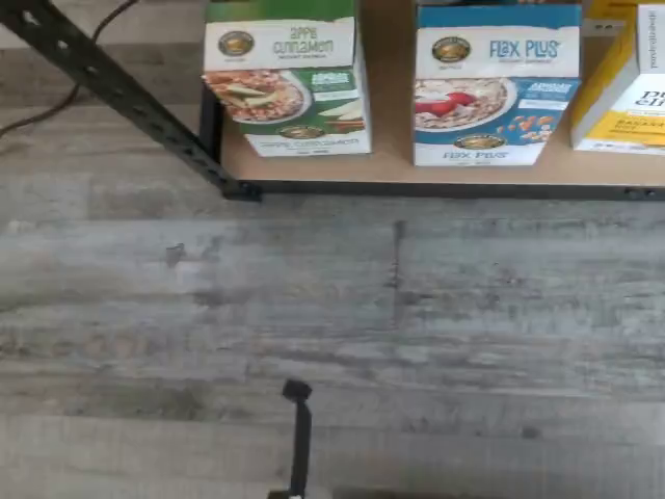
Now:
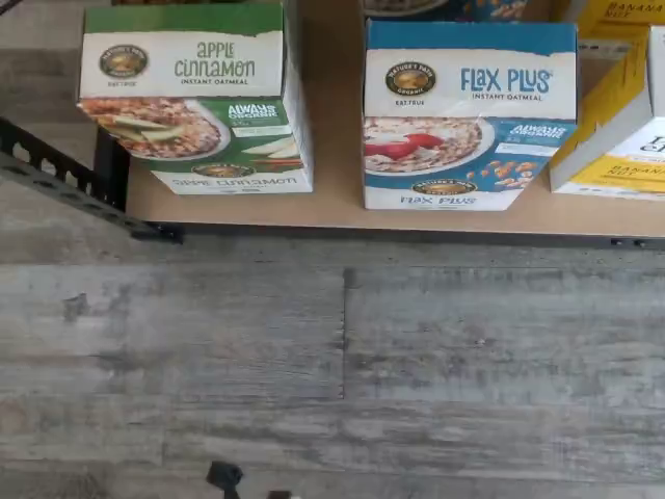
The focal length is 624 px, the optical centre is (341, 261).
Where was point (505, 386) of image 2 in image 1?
[533, 318]
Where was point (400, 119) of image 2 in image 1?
[443, 80]
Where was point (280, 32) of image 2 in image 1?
[351, 18]
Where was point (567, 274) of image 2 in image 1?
[589, 224]
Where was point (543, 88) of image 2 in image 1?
[553, 54]
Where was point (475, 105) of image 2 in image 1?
[500, 68]
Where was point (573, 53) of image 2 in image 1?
[576, 27]
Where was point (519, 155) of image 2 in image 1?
[537, 110]
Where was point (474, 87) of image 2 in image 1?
[500, 55]
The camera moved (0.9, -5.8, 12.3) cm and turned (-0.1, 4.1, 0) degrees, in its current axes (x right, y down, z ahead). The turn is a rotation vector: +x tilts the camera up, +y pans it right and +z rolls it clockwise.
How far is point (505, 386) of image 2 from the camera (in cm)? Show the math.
In image 1: (533, 318)
Lens distortion: small
With the camera's turn undone = (533, 318) rotated by (0.1, -4.1, 0) degrees = (485, 316)
Shift in y = 316 - 386 = -70 px
Pixels from centre = 316 - 261 = 55 px
Depth = (focal length · move down - pixels from centre · move ahead) / shift = (624 · (-5.8) - 55 · 12.3) / (-70) = (-3619.2 - 676.5) / (-70) = -4295.7 / (-70) = 61.4 cm
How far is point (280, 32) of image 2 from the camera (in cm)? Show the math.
In image 1: (351, 18)
Lens distortion: small
With the camera's turn undone = (351, 18) rotated by (0.1, -4.1, 0) degrees = (306, 16)
Shift in x = 306 - 280 = 26 px
Pixels from centre = 306 - 341 = -35 px
Depth = (focal length · move right - pixels from centre · move ahead) / shift = (624 · 0.9 - (-35) · 12.3) / 26 = (561.6 - (-430.5)) / 26 = 992.1 / 26 = 38.2 cm
